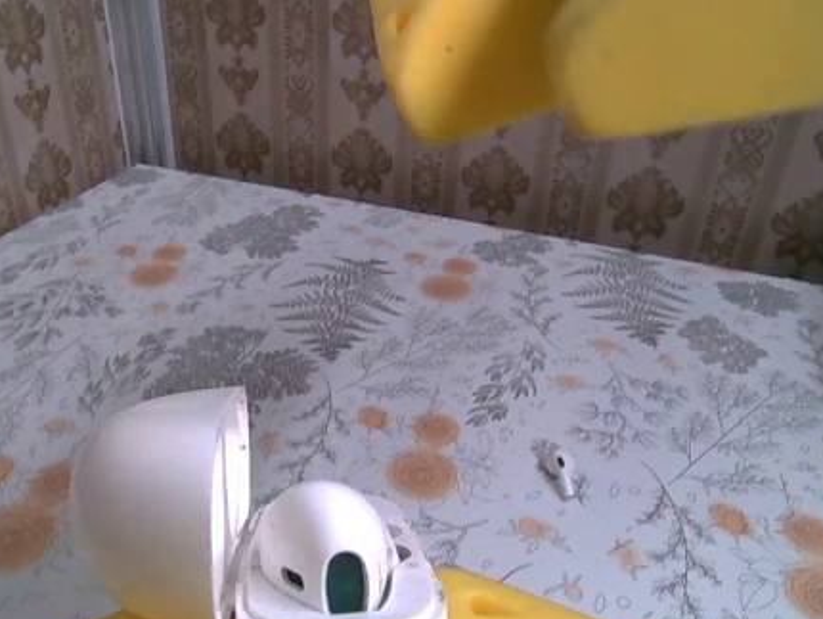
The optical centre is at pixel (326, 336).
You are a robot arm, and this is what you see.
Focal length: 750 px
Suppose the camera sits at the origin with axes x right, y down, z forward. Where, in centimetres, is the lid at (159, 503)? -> (-1.4, 1.4, 6.5)
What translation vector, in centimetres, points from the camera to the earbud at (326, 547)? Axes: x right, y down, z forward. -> (0.0, 1.9, 6.8)
